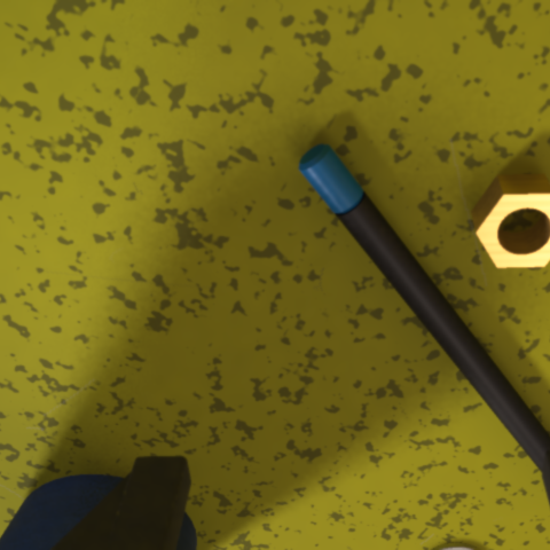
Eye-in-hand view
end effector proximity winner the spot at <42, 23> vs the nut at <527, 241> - the nut at <527, 241>
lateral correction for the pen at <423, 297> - right
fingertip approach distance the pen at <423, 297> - 61 mm
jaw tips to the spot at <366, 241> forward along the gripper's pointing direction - 60 mm
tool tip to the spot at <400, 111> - 78 mm
